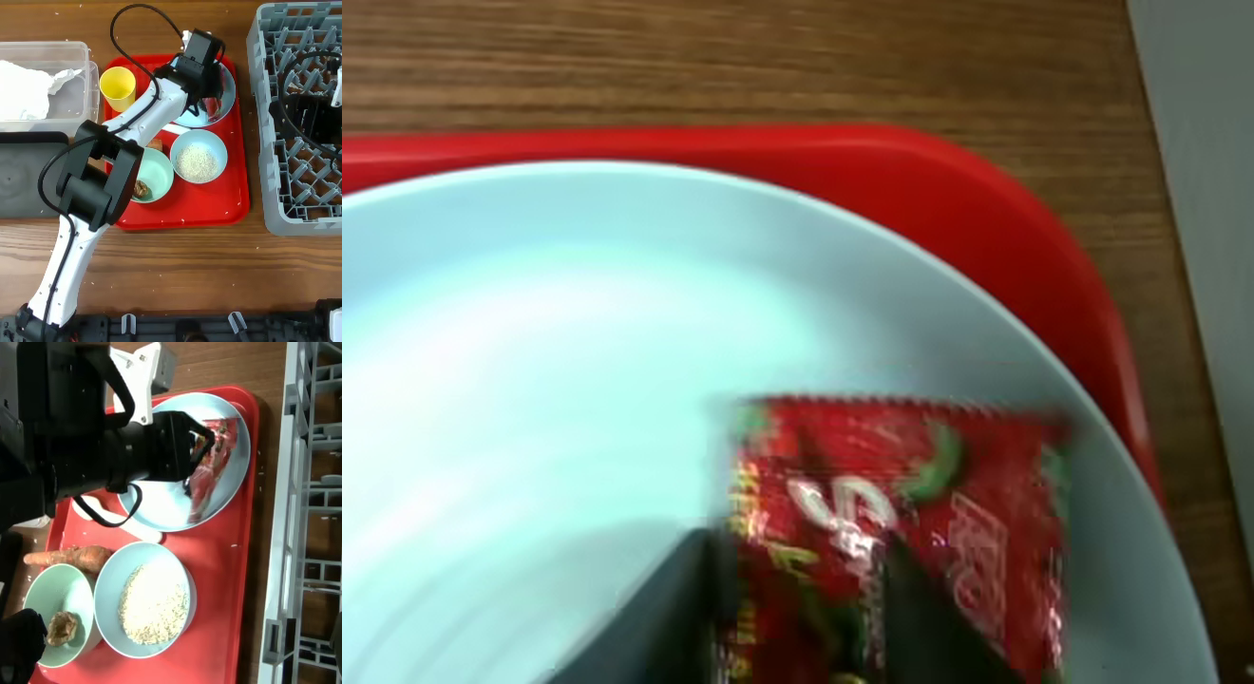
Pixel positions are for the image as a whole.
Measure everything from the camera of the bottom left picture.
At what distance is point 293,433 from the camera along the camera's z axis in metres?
0.25

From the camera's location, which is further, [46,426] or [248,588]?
[248,588]

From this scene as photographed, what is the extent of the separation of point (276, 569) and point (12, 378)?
21.0cm

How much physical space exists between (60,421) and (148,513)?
20.9 cm

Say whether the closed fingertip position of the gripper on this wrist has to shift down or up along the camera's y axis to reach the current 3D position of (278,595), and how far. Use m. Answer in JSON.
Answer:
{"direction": "down", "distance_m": 0.023}

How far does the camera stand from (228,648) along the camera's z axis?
31.1 cm

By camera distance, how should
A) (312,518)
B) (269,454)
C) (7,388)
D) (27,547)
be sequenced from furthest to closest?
(27,547)
(269,454)
(312,518)
(7,388)

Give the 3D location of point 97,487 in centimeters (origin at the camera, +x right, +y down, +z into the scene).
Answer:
(-5.9, -2.0, 25.4)

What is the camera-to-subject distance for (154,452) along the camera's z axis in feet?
0.94

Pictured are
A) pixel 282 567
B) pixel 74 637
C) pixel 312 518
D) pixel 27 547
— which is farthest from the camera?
pixel 27 547

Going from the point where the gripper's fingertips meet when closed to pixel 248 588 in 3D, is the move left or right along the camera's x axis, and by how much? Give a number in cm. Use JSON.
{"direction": "right", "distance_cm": 7.7}

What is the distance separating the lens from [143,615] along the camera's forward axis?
1.164 feet

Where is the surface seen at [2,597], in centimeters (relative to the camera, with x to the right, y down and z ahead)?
(-25.7, 12.8, 48.1)

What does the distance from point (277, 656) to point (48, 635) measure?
294 mm

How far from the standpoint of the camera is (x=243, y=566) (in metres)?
0.32

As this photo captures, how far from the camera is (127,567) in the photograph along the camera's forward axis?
0.37m

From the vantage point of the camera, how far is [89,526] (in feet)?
1.47

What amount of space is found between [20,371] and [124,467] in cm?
10.6

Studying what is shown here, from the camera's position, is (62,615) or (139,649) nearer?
(139,649)

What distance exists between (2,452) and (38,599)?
9.98 inches

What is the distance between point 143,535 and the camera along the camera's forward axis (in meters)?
0.39

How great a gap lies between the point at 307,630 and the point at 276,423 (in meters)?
0.23

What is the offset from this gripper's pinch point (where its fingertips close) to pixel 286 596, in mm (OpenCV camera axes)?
(82, 28, 133)

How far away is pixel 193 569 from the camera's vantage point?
0.35 meters

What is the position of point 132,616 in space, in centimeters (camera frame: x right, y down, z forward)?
(-4.4, 11.9, 35.8)

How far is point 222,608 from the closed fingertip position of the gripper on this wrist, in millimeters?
247
